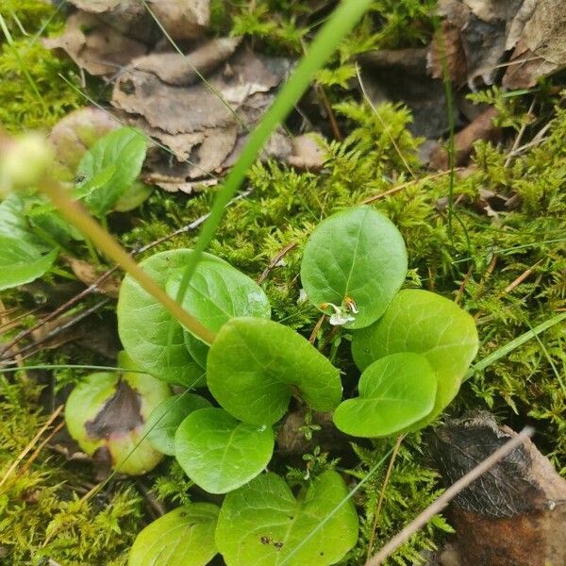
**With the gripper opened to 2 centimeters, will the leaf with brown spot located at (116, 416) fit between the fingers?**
No

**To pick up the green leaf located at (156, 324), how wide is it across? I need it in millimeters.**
Around 40 millimeters across.

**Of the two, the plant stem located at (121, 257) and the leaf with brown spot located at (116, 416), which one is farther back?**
Probably the leaf with brown spot.

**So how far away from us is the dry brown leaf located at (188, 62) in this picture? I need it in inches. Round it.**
It's roughly 13 inches from the lens.

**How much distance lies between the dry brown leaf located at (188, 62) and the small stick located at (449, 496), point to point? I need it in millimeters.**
It comes to 201 millimeters.

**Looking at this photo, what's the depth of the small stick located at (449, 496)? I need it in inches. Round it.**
Somewhere near 8 inches.

